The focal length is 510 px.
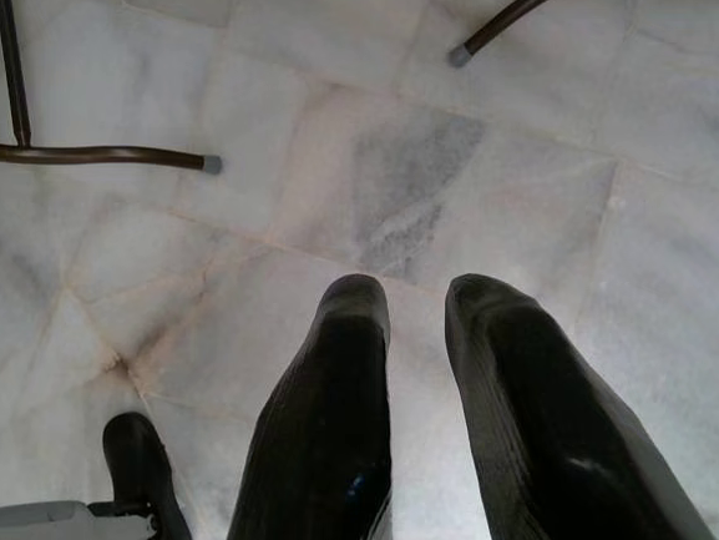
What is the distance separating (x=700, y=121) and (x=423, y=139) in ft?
1.25

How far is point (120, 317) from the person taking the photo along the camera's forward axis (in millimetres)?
690

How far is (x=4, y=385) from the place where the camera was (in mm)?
686

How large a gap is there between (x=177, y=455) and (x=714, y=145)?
2.726 feet

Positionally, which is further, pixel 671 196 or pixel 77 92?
pixel 77 92

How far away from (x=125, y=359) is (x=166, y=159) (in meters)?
0.28

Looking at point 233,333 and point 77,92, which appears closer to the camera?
point 233,333

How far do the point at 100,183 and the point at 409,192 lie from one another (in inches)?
17.90

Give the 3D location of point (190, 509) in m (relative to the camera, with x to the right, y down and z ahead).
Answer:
(-0.217, 0.306, 0.643)

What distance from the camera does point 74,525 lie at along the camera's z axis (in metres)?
0.46

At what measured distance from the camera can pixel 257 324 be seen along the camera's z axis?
0.68 m

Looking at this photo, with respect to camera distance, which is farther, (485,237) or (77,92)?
(77,92)

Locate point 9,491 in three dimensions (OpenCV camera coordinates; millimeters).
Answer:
(-467, 296, 663)

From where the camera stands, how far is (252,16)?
2.521 feet

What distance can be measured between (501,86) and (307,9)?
0.32 metres

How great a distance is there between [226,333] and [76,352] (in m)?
0.21

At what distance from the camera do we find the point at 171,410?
2.178 feet

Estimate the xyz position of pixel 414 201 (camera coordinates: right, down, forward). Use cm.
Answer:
(7.6, -9.5, 69.4)

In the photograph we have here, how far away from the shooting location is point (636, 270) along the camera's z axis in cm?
66.6

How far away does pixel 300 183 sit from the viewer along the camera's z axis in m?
0.71

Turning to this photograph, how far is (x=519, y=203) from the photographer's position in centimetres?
68.6
